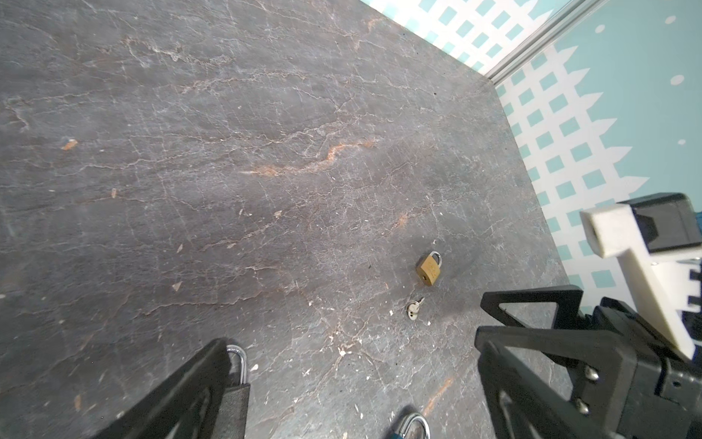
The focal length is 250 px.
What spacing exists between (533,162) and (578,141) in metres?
0.089

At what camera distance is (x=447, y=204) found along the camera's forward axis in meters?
0.368

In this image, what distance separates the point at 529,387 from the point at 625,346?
12.9 cm

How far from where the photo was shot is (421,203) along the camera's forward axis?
0.338m

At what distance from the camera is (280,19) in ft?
1.000

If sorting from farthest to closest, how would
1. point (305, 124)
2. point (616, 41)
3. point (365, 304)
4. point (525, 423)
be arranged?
point (616, 41), point (305, 124), point (365, 304), point (525, 423)

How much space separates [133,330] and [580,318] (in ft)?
1.109

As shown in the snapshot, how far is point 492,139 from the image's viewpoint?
0.523 metres

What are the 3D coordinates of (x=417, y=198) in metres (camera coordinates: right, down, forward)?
(0.089, -0.027, 0.337)

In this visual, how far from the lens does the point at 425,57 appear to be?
1.583 feet

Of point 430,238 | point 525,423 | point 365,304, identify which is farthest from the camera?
point 430,238

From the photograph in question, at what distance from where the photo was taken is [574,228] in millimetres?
536

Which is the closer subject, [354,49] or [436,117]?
[354,49]

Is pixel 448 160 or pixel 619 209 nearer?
pixel 619 209

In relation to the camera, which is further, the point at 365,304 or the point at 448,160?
the point at 448,160

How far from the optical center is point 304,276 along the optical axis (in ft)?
0.732

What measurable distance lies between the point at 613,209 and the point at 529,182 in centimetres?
46.3

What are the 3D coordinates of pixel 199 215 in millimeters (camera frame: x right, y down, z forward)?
(-117, -4, 195)

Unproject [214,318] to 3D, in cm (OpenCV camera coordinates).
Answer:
(-9.7, 6.5, 18.0)

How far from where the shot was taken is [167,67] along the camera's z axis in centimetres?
21.6

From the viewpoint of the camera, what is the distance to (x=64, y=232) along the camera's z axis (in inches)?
6.05

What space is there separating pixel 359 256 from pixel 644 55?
2.146 feet

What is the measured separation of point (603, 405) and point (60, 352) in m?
0.301
